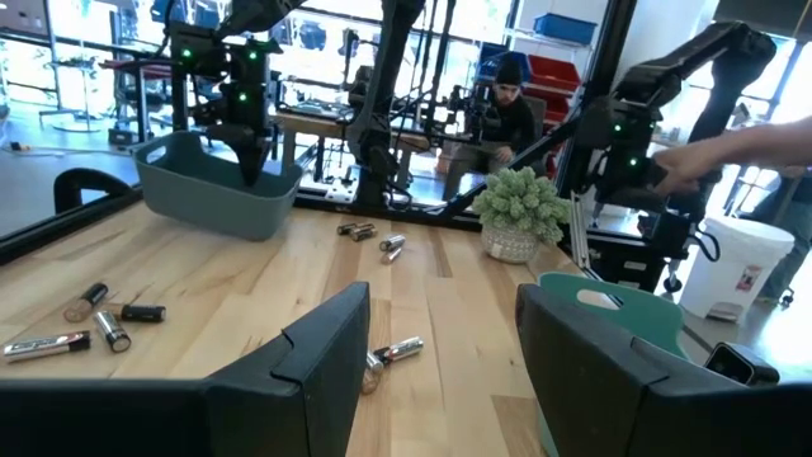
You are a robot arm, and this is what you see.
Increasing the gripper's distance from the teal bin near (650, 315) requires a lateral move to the left.
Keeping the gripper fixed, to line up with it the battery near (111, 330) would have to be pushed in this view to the right.
